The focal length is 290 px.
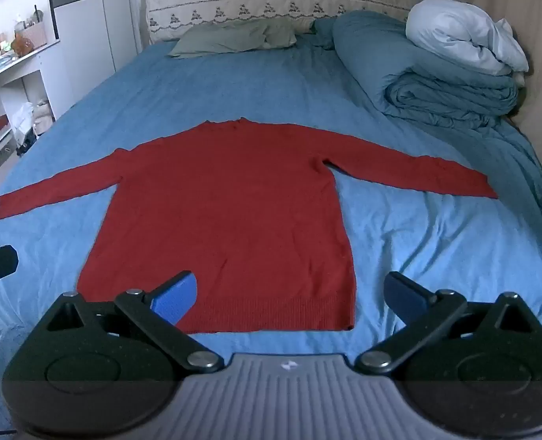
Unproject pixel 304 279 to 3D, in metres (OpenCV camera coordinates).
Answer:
(0.053, 0.095, 0.457)

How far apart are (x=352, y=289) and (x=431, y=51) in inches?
31.96

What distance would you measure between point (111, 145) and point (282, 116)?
548mm

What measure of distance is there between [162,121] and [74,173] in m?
0.346

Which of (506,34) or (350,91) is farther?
(350,91)

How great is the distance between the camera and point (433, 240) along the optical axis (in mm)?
496

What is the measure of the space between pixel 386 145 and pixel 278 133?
0.990 feet

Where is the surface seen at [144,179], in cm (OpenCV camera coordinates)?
(-30.2, -9.5, 64.9)

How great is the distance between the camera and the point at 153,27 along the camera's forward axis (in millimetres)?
1585

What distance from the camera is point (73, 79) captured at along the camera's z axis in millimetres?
1131

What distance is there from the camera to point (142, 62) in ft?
4.614

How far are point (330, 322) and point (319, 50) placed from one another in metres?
1.557

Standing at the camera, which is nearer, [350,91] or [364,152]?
[364,152]

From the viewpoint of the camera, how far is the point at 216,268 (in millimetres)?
476

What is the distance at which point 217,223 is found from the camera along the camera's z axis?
55.2 cm

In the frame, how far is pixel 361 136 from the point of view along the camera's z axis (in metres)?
0.785

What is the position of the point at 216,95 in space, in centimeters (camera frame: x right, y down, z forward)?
(-21.1, -47.2, 103.6)

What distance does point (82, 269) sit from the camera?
460 millimetres

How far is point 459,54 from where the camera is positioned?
0.665 metres

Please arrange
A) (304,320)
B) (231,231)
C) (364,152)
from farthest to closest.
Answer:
(364,152) → (231,231) → (304,320)

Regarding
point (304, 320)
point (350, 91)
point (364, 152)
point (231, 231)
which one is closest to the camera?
point (304, 320)

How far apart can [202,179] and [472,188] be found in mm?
648

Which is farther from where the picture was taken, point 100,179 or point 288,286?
point 100,179
